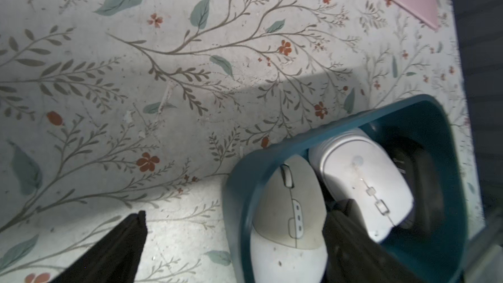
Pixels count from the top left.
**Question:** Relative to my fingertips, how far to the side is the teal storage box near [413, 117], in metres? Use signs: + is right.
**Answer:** 0.174

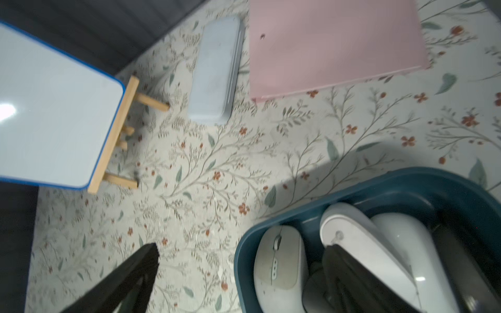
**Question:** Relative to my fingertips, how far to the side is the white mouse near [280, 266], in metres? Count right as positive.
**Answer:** 0.044

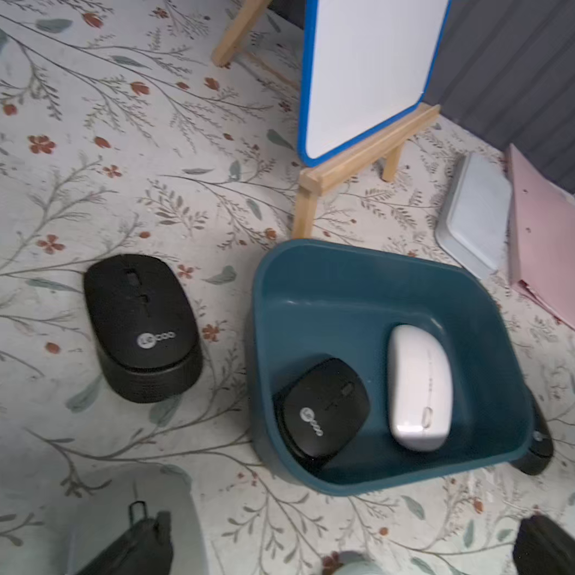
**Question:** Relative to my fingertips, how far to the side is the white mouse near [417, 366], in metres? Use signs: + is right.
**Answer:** 0.068

